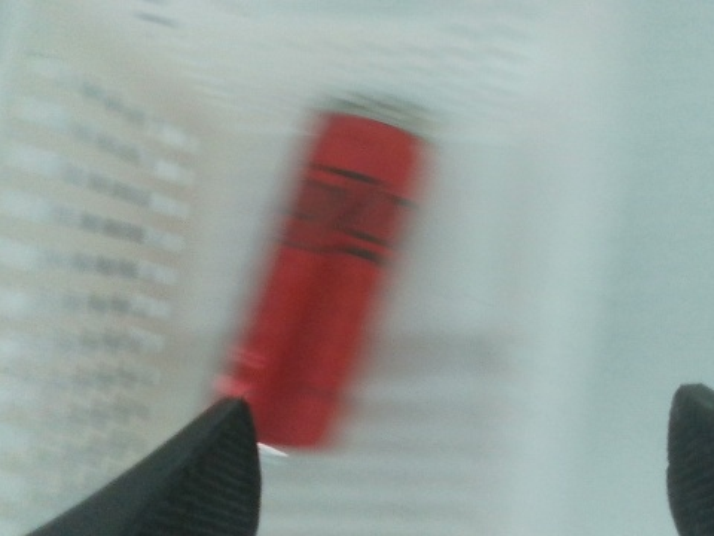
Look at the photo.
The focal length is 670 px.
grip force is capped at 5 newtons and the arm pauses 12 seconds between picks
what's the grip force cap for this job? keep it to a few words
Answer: 5 newtons
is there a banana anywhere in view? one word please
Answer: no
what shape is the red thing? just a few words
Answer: a long, narrow cylinder
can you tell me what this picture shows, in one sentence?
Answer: a blurry close-up of a red cylindrical object with dark markings lying in a white basket with slotted sides, with dark gripper tips at the bottom corners.
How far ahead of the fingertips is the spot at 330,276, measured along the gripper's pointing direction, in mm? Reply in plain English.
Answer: Something like 151 mm.
